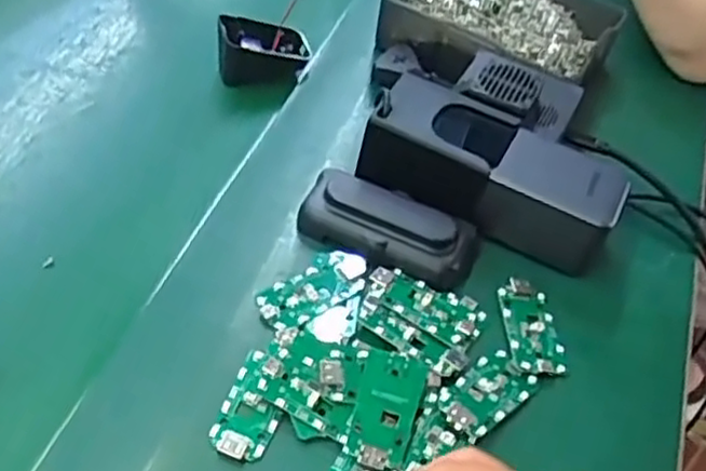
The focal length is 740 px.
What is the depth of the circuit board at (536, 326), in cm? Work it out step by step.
Opposite edges: (520, 278), (542, 376)
Real size ≈ 5.8 cm
Size in the image = sqrt((542 - 520)^2 + (376 - 278)^2) = 100 px
Distance from the camera = focal length * real size / size in the image = 740 * 5.8 / 100 = 42.9 cm
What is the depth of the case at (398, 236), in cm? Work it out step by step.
Opposite edges: (304, 199), (472, 264)
Real size ≈ 11.0 cm
Size in the image = sqrt((472 - 304)^2 + (264 - 199)^2) = 180 px
Distance from the camera = focal length * real size / size in the image = 740 * 11.0 / 180 = 45.2 cm
